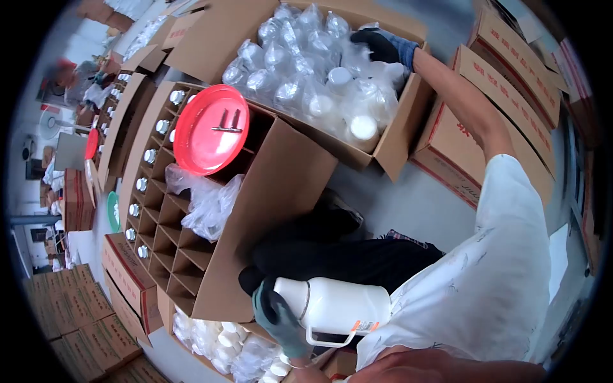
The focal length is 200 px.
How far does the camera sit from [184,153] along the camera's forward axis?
0.43 metres

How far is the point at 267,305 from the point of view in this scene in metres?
0.29

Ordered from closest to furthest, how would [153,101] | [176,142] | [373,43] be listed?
1. [373,43]
2. [176,142]
3. [153,101]

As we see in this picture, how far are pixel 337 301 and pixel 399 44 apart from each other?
1.653 feet

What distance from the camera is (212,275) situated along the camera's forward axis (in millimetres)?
442

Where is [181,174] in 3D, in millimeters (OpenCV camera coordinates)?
(-271, -34, 362)

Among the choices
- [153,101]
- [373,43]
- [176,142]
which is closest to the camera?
[373,43]

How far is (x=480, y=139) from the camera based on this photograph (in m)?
0.21

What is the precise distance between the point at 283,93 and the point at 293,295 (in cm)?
57.8

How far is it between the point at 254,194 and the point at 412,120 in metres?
0.58

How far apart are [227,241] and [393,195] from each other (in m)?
0.63

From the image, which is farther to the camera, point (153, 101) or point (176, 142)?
point (153, 101)

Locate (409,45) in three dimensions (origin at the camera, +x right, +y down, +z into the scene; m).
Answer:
(0.186, -0.264, 0.246)

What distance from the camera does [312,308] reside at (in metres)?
0.32

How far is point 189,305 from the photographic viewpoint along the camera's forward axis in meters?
0.45

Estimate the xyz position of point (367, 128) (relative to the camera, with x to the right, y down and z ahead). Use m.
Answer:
(0.172, -0.176, 0.521)

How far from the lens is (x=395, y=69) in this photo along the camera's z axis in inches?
20.65

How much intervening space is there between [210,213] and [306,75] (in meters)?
0.50

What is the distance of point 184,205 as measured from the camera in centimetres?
47.7

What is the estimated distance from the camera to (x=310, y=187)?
509mm

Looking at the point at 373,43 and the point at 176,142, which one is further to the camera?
the point at 176,142

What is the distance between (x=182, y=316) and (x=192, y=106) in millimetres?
946
